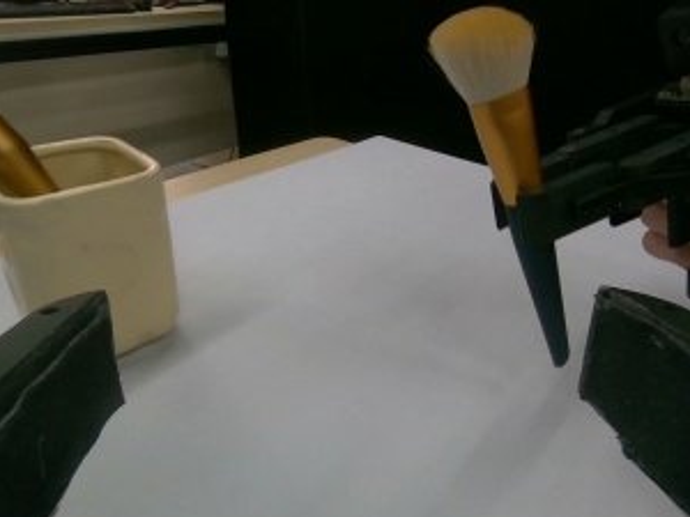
Do you know how wide the gold ferrule at (504, 120) is? Roughly is fine. Say it as you would aloud.
Answer:
two centimetres
Determine the distance from the cream square cup at (81, 235) to the gold ferrule at (504, 120). Roughly is fine. Say it as you would aloud.
Answer:
twenty centimetres
So how far away from us is the cream square cup at (81, 235) in this picture? Roughly is fine. Say it as you would aloud.
Answer:
twenty-four centimetres
How long does the gold ferrule at (504, 120) measure from end to end? Roughly is fine. Say it as you would aloud.
Answer:
four centimetres
how far away is the gold ferrule at (504, 120) from the camera in this shot
Roughly is fine. Say it as you would aloud.
Answer:
nineteen centimetres
